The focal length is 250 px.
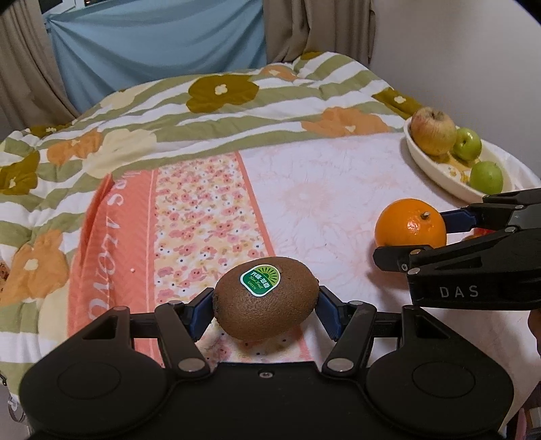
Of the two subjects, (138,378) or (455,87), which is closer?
(138,378)

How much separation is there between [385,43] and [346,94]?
2.308 ft

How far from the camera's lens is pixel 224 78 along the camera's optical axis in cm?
80.9

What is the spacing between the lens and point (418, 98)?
38.24 inches

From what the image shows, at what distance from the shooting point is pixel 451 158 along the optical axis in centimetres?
30.0

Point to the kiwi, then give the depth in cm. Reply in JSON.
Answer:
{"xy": [265, 301], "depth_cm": 12.3}

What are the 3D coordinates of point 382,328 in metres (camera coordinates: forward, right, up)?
(0.094, 0.049, -0.040)

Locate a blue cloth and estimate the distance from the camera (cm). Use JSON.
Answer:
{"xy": [158, 43], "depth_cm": 94.9}

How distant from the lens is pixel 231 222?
0.789ft

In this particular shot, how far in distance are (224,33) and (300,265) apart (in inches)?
56.60

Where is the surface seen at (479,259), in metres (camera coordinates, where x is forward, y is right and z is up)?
(0.089, 0.103, -0.012)

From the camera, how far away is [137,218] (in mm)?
245

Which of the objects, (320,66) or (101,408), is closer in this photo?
(101,408)

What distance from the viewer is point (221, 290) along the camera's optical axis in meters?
0.133

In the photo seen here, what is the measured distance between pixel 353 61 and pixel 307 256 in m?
1.127

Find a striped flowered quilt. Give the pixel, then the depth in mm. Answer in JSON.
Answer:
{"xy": [209, 101], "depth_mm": 768}

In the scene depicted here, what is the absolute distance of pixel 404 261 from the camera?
0.478 feet

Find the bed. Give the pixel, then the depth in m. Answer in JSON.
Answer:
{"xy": [338, 189], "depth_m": 0.265}

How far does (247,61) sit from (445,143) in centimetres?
133.2

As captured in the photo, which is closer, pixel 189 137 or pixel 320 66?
pixel 189 137

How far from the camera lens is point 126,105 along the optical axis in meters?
0.835
